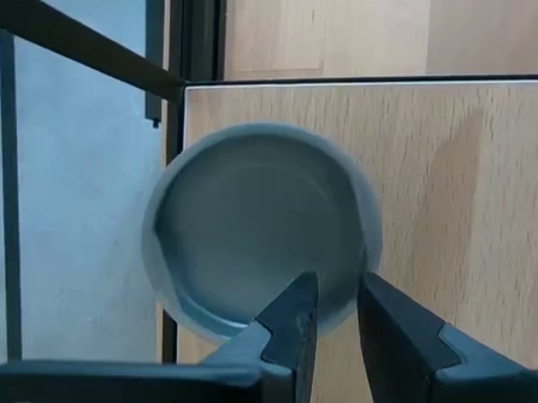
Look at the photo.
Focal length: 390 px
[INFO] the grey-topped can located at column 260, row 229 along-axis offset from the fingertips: 1 inch
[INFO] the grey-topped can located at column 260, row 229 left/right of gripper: Left
